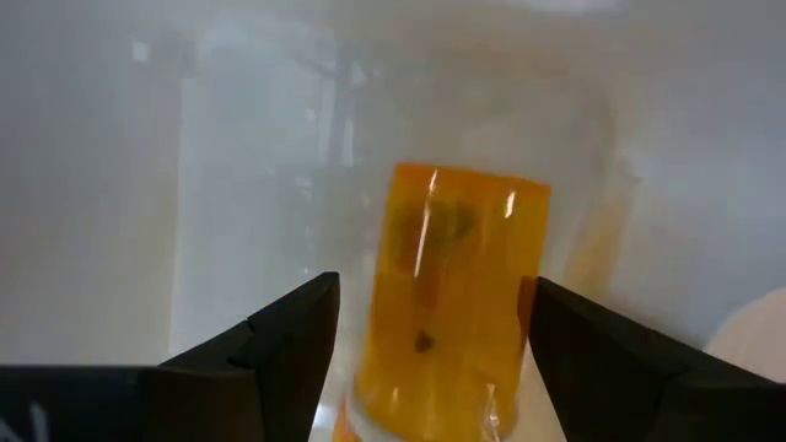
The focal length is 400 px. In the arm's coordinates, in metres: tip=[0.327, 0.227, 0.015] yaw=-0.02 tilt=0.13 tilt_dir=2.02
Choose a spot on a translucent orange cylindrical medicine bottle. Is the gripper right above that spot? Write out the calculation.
Translucent orange cylindrical medicine bottle: pixel (448, 306)
Going straight down, the gripper lands at: (433, 294)
Offset right in the picture ≈ 0.004 m
Offset up in the picture ≈ 0.000 m
Picture right, in the arm's axes = (cos(yaw), sin(yaw)) = (cos(-0.02), sin(-0.02)) = (1.000, -0.020)
Picture up, in the arm's axes = (-sin(yaw), cos(yaw)) = (0.020, 1.000)
Move = offset right × picture right + offset up × picture up = 0.004 × (1.000, -0.020) + 0.000 × (0.020, 1.000) = (0.004, 0.000) m
Target = tip + move = (0.327, 0.227) + (0.004, 0.000) = (0.331, 0.227) m
Distance to move = √(0.004² + 0.000²) = 0.004 m
Lined up (within 0.02 m)? 0.004 < 0.02, so yes
